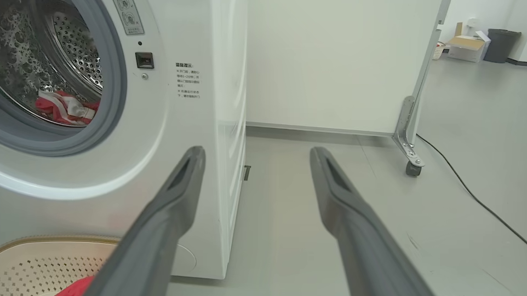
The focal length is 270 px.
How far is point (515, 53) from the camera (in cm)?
226.4
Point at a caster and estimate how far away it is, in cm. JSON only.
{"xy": [413, 170], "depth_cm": 86.0}
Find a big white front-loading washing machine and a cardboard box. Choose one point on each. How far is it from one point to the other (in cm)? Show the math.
Big white front-loading washing machine: at (116, 30), depth ≈ 31.6 cm
Cardboard box: at (467, 46), depth ≈ 231.6 cm
Gap in the image plane ≈ 217.9 cm
Depth gap = 231.6 - 31.6 = 200.0 cm
Straight-line distance = sqrt(gap in the image plane^2 + depth gap^2) = sqrt(217.9^2 + 200.0^2) = 295.8 cm
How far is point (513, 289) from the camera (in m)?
0.533
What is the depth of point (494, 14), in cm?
233.6
